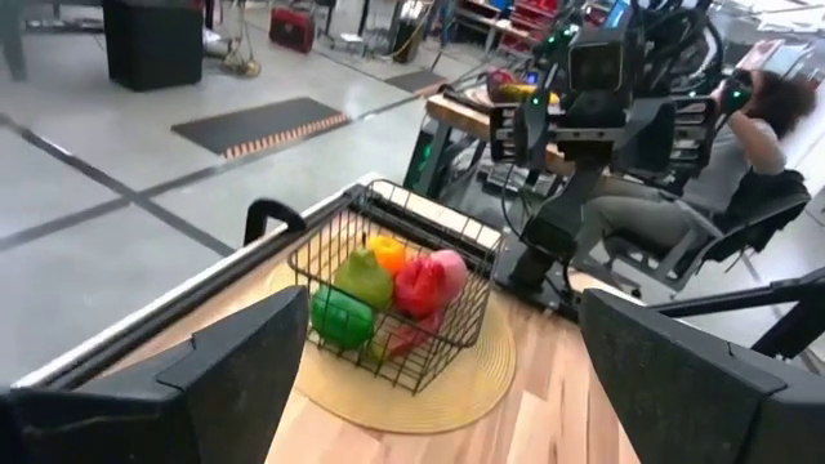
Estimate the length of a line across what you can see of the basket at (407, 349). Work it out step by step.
Physical size ≈ 30.3 cm
Opposite edges: (305, 242), (480, 325)
Apparent size = √((480 − 305)² + (325 − 242)²) = 194 px
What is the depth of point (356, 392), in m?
0.477
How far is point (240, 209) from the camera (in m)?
2.116
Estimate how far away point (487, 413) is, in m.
0.506
